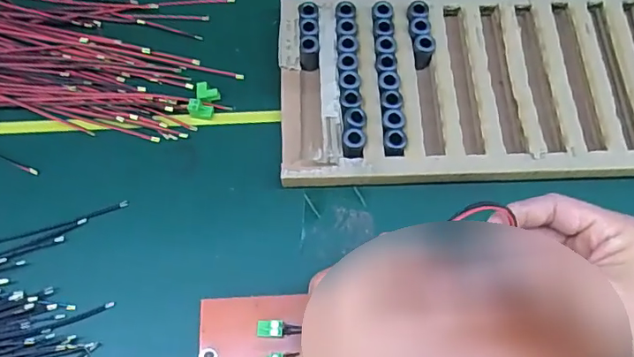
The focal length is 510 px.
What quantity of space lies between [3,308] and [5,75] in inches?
7.73

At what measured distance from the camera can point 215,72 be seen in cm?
44.7

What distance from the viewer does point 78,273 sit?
378mm

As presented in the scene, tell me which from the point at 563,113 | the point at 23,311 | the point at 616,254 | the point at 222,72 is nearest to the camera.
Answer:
the point at 616,254

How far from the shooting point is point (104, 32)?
0.45 metres

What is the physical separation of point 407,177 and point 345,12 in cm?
15.5

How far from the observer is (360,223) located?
0.40m

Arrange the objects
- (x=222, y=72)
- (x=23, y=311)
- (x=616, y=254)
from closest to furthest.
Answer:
(x=616, y=254)
(x=23, y=311)
(x=222, y=72)

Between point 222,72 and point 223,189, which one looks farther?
point 222,72

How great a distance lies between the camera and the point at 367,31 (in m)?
0.43

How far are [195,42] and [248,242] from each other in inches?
7.57

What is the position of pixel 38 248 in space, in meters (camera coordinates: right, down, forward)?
(-0.210, 0.053, 0.381)

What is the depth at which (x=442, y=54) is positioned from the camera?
1.404 feet

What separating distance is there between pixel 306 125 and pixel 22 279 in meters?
0.24

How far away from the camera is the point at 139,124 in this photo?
0.42 meters

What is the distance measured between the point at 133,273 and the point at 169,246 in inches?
1.26

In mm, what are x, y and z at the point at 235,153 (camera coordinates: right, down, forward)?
(-66, -20, 410)

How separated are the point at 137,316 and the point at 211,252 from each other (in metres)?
0.07

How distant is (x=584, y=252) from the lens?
315 millimetres

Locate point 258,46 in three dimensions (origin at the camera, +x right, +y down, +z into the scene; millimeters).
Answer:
(-53, -120, 460)

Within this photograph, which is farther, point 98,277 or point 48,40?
point 48,40

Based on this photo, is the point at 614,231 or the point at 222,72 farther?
the point at 222,72

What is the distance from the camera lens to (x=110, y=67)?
1.432ft
